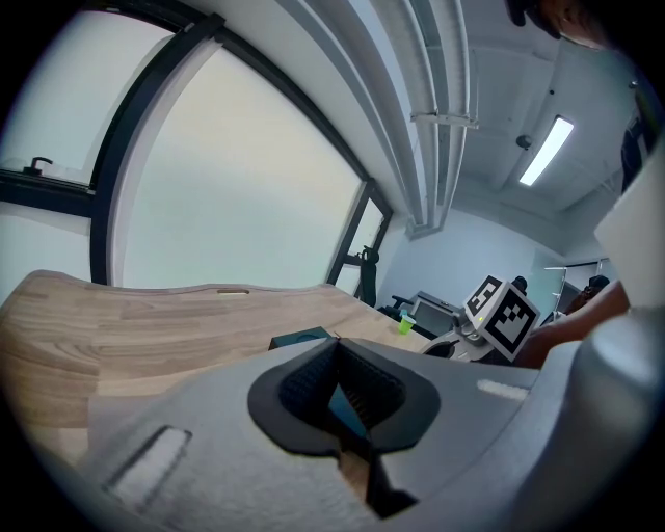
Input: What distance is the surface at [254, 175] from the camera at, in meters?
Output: 0.729 m.
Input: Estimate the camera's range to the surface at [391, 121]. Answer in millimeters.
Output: 891 mm.
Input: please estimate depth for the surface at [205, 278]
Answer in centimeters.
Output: 71.9 cm.
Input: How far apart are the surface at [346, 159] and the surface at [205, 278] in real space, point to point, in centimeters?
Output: 136.7 cm.
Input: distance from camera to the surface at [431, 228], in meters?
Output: 2.797 m.
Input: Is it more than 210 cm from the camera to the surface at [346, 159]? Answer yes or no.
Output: No.
